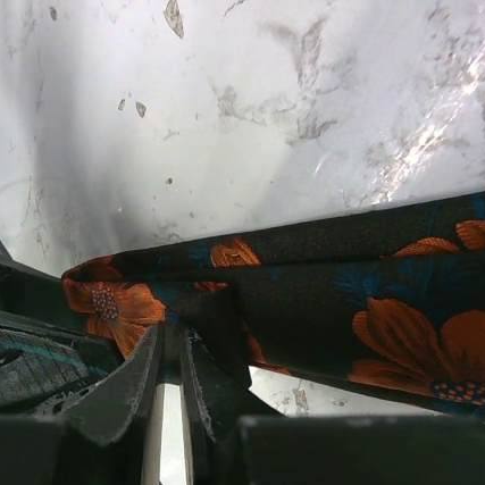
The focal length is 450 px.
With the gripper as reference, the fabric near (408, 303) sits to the right.
